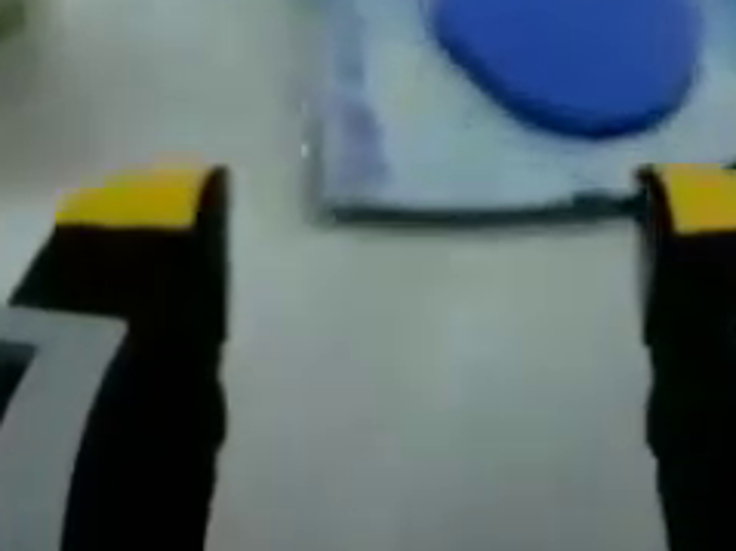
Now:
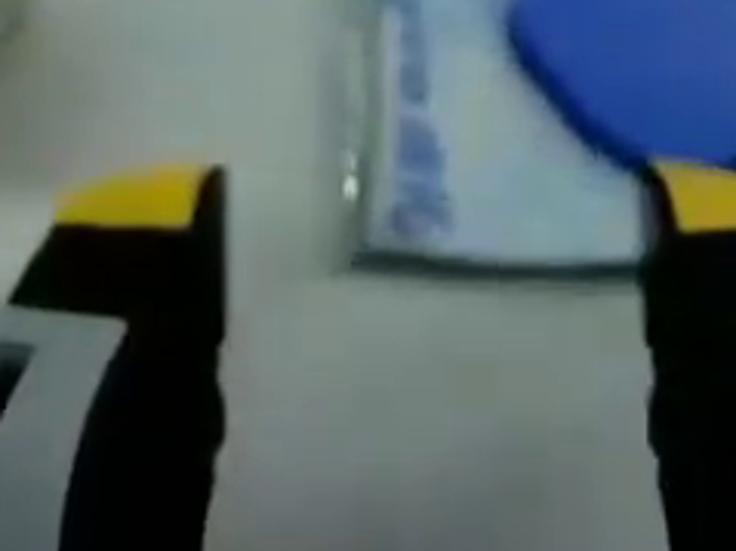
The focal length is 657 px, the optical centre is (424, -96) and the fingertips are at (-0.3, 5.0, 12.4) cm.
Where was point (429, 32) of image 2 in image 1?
[363, 32]
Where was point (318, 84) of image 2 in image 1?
[277, 82]
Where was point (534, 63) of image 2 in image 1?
[458, 50]
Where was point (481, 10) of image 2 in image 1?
[408, 11]
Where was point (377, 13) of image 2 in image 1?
[317, 21]
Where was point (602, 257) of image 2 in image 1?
[528, 202]
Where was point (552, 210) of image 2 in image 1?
[482, 166]
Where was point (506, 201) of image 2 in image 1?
[440, 161]
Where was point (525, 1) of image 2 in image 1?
[446, 0]
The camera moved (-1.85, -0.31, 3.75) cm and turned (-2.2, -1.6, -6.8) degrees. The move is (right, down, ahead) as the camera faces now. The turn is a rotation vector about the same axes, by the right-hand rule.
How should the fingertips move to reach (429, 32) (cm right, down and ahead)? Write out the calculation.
Match in image 1: (363, 32)
Lens distortion: small
With the camera's turn undone = (363, 32) rotated by (2.2, 1.6, 6.8) degrees = (369, -1)
Shift in x = 369 - 429 = -60 px
Pixels from centre = 369 - 424 = -55 px
Depth = (focal length * move right - pixels from centre * move ahead) / shift = (657 * (-1.85) - (-55) * 3.75) / (-60) = (-1215.45 - (-206.25)) / (-60) = -1009.2 / (-60) = 16.8 cm
Right of the camera = (x - centre x) * depth / focal length = (429 - 424) * 16.8 / 657 = 0.1 cm
Down from the camera = (y - centre y) * depth / focal length = (32 - (-96)) * 16.8 / 657 = 3.3 cm
From the fingertips = (right, down, depth) - fingertips = (0.1, 3.3, 16.8) - (-0.3, 5.0, 12.4) = (0.4, -1.7, 4.4) cm
Between the fingers? no
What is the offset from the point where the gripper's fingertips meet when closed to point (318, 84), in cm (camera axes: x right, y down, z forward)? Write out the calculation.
Match in image 1: (277, 82)
Lens distortion: small
With the camera's turn undone = (277, 82) rotated by (2.2, 1.6, 6.8) degrees = (279, 37)
Shift in y = 37 - 84 = -47 px
Pixels from centre = 37 - (-96) = 133 px
Depth = (focal length * move down - pixels from centre * move ahead) / shift = (657 * (-0.31) - 133 * 3.75) / (-47) = (-203.67 - 498.75) / (-47) = -702.42 / (-47) = 14.9 cm
Right of the camera: about -2.5 cm
Down from the camera: about 4.3 cm
From the fingertips = (right, down, depth) - fingertips = (-2.5, 4.3, 14.9) - (-0.3, 5.0, 12.4) = (-2.2, -0.7, 2.5) cm
Between the fingers? no
